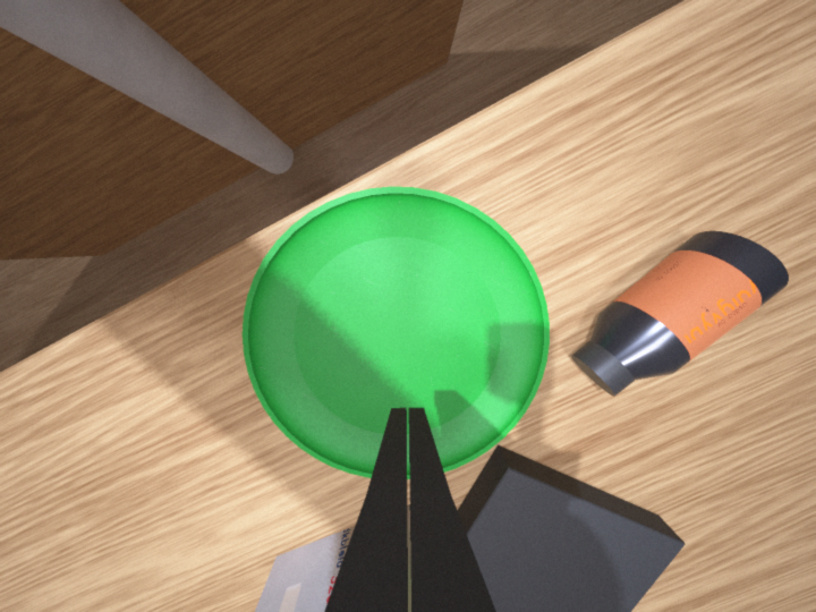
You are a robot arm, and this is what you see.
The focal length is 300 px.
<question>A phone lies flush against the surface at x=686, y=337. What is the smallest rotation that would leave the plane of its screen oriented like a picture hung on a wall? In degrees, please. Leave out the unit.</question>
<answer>84</answer>
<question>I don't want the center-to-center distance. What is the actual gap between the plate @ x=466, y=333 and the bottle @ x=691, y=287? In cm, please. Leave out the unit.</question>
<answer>1.3</answer>
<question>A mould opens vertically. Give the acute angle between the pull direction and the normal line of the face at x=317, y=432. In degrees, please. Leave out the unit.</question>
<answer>21</answer>
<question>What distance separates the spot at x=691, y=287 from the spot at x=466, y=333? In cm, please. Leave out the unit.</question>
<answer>11.4</answer>
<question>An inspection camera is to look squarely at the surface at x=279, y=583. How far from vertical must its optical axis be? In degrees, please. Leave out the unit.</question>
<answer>90</answer>
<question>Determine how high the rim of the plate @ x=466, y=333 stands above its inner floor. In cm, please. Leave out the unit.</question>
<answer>1.0</answer>
